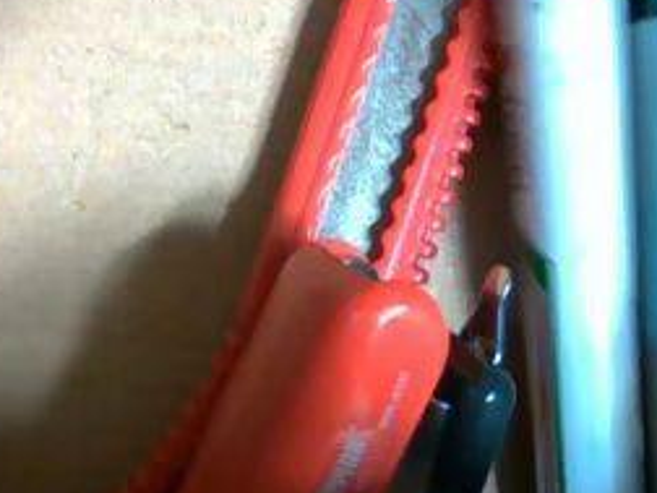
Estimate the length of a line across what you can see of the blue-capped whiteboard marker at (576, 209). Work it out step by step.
Actual size ≈ 1.6 cm
Edges: (516, 211), (633, 208)
Apparent size = √((633 - 516)² + (211 - 208)²) = 117 px
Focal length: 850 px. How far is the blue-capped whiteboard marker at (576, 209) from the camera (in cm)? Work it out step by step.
Depth = focal length · actual size / apparent size = 850 · 1.6 / 117 = 11.6 cm
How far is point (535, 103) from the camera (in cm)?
11.8
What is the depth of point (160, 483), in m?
0.123
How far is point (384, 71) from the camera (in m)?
0.125
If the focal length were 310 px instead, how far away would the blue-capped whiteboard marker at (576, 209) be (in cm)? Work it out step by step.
Depth = focal length · actual size / apparent size = 310 · 1.6 / 117 = 4.2 cm
